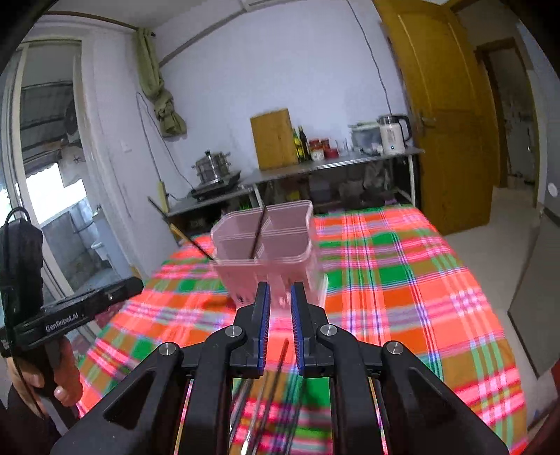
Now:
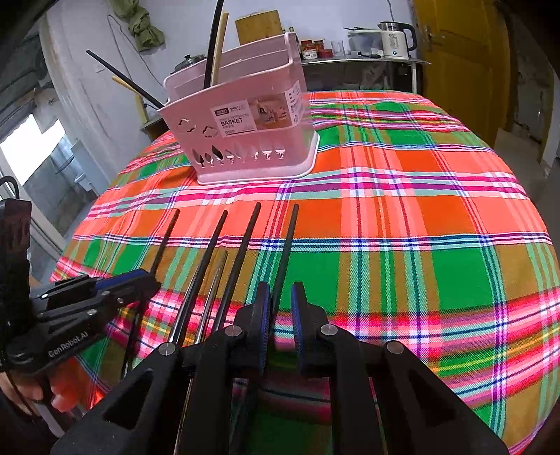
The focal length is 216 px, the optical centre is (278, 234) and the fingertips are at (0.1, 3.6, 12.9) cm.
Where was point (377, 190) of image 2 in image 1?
[364, 330]
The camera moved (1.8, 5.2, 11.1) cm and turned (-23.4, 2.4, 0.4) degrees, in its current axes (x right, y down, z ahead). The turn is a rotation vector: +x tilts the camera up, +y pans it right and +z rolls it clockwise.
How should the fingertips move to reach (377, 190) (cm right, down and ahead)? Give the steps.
In image 1: (364, 330)
Lens distortion: too large to triangulate
Depth by eye ≈ 16.6 cm
Right of the camera ≈ 8.4 cm
Down from the camera ≈ -3.8 cm
From the fingertips = (right, down, depth) - fingertips = (8.4, -3.8, 16.6) - (0.1, 3.6, 12.9) = (8.3, -7.4, 3.7) cm
Between the fingers? no
